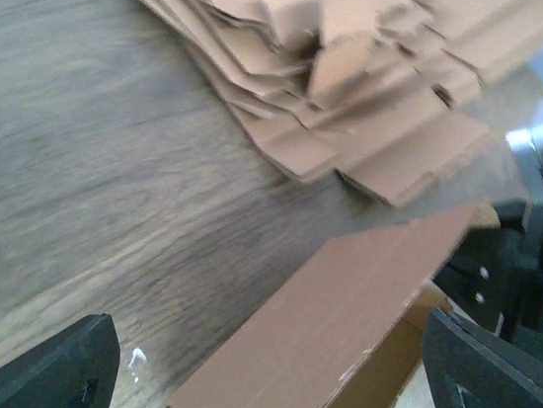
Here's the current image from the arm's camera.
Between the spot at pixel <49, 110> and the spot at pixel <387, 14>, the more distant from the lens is the spot at pixel <387, 14>.
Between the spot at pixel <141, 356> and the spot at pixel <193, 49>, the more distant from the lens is the spot at pixel <193, 49>.
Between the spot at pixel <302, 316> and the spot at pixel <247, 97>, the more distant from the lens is the spot at pixel <247, 97>.
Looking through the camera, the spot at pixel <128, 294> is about 30.5 centimeters away.
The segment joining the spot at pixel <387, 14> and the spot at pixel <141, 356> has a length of 44.9 centimeters.
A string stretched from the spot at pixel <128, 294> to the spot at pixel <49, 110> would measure 18.5 centimeters.
